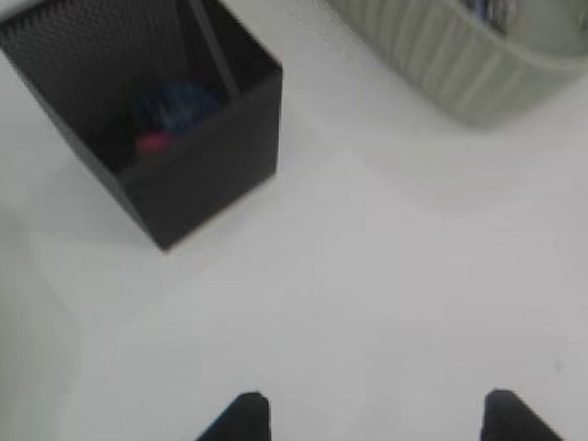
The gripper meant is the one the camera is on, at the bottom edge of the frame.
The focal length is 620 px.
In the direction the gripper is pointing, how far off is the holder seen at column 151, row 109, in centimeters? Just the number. 18.7
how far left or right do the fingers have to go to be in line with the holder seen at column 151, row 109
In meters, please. left: 0.100
